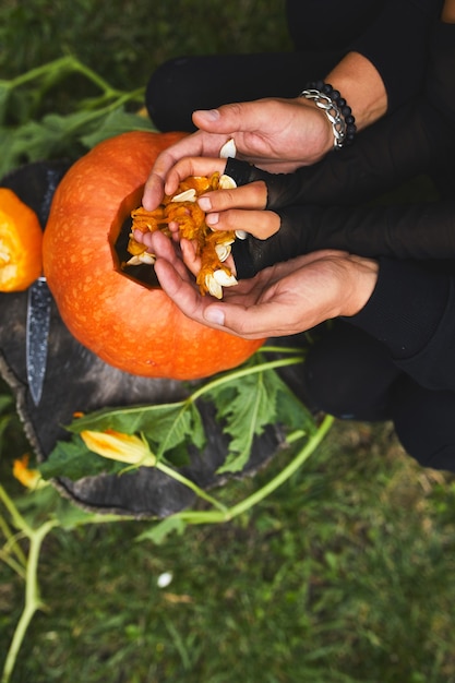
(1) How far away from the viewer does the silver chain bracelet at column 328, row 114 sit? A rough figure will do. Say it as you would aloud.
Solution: Thirty-three inches
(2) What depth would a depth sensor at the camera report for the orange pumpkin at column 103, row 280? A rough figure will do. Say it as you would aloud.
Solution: Thirty-three inches
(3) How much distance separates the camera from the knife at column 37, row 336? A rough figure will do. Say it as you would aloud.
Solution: Thirty-eight inches
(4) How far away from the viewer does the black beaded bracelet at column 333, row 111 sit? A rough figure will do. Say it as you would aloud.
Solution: Thirty-four inches
